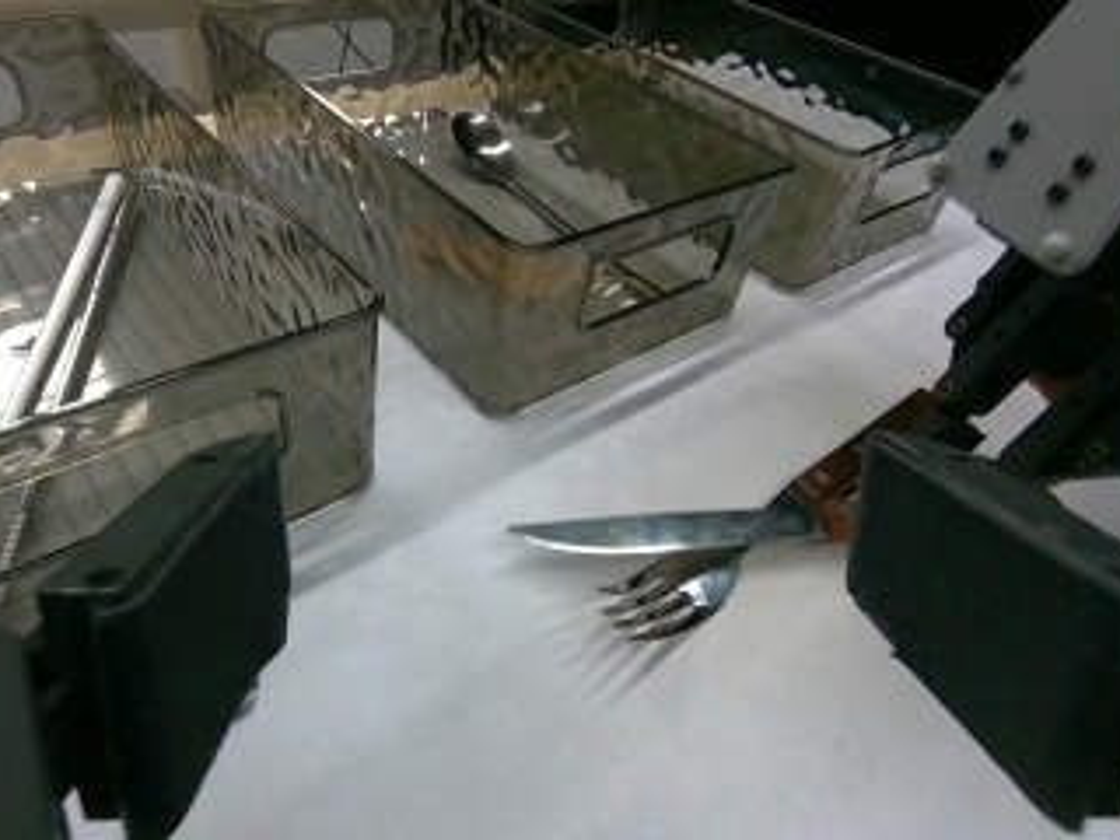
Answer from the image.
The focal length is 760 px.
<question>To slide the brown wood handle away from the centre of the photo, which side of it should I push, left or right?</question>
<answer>left</answer>
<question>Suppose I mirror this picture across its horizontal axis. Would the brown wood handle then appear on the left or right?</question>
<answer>right</answer>
